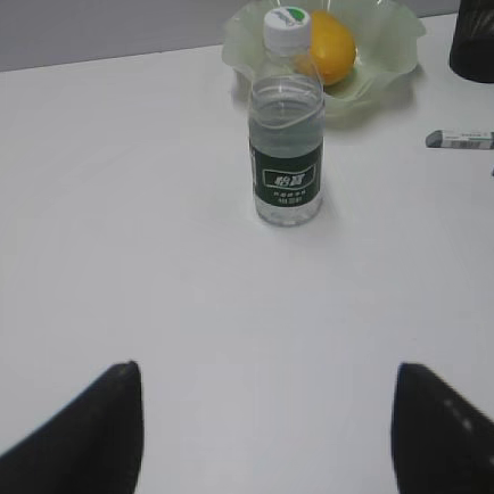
Along the approach direction, how far is the bottle past the fingertips? Roughly is fine.
Answer:
approx. 13 inches
Need to know: does aligning with the bottle require a leftward move of the jaws? Yes or no?
Answer:
no
